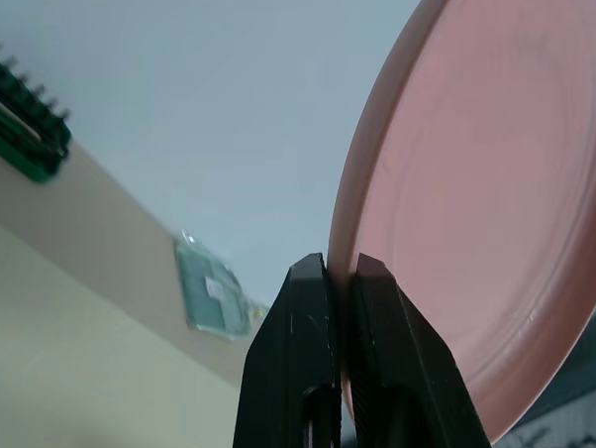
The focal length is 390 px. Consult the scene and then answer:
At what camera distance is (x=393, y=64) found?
3.04 inches

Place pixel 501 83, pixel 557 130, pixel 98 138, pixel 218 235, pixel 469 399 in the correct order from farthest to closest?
pixel 218 235, pixel 98 138, pixel 557 130, pixel 501 83, pixel 469 399

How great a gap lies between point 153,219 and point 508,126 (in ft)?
1.630

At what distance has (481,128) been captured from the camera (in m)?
0.127

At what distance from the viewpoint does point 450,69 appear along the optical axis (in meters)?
0.107

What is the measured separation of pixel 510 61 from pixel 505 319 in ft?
0.390

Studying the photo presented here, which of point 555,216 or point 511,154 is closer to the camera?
point 511,154

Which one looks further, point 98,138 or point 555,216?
point 98,138

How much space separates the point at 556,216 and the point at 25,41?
0.481m

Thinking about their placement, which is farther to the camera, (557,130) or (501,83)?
(557,130)

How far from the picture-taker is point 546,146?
158 mm

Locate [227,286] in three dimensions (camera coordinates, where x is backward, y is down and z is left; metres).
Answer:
(-0.588, 0.096, 0.107)

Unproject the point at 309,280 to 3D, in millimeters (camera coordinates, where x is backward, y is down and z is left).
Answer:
(-78, 12, -2)

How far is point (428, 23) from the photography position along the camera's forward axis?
74mm

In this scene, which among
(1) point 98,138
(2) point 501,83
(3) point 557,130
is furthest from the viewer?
(1) point 98,138

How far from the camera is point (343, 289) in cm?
8.0

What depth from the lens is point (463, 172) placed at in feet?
0.422

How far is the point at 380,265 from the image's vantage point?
0.084m

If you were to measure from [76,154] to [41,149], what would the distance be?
0.288 feet

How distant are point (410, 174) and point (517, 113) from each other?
0.186 feet

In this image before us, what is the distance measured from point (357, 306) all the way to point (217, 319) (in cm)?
47.5

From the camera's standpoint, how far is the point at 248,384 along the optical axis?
6.1 centimetres

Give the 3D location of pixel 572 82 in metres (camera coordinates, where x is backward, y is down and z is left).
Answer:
(-0.150, -0.055, -0.106)
